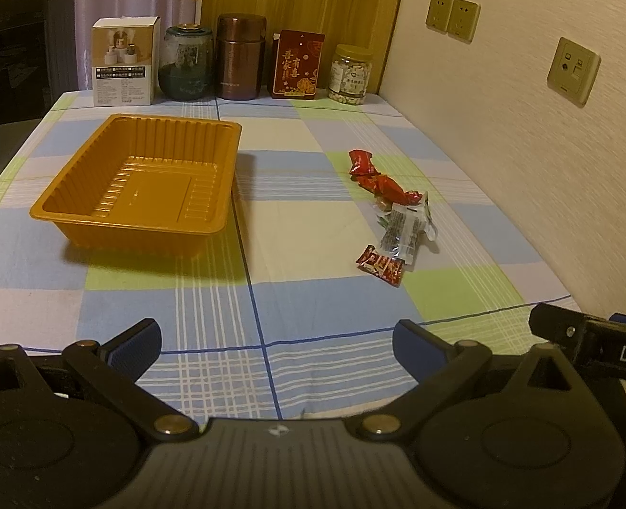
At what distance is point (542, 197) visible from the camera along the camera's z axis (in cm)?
49.6

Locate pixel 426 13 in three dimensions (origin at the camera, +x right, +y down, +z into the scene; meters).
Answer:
(0.289, -0.564, 0.675)

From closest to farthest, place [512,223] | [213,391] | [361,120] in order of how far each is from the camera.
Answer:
[213,391] < [512,223] < [361,120]

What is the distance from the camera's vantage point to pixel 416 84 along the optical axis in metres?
0.78

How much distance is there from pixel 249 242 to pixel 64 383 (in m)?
0.34

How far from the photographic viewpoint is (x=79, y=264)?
32.6 centimetres

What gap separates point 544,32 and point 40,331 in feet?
2.61

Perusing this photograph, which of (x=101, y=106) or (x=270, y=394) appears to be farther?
(x=101, y=106)

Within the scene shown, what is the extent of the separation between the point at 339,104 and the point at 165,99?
1.350 feet

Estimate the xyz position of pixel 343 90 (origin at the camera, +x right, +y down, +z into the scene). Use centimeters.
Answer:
(8.1, -39.6, 80.3)

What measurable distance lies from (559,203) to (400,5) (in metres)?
0.67

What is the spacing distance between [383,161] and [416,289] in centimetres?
30.6

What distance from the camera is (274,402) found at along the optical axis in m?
0.28

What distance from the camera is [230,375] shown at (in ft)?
0.94

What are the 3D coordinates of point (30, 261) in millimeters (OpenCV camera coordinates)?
(-316, 13, 309)

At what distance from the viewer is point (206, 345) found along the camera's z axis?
0.992 ft

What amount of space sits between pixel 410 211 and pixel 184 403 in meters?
0.35

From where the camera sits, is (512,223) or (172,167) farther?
(512,223)

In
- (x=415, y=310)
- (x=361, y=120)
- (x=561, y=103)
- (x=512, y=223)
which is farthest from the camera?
(x=361, y=120)

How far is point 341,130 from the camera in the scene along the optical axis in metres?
0.69

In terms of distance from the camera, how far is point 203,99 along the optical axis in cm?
71.2

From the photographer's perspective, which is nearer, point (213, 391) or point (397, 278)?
point (213, 391)

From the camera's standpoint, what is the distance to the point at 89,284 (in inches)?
12.30
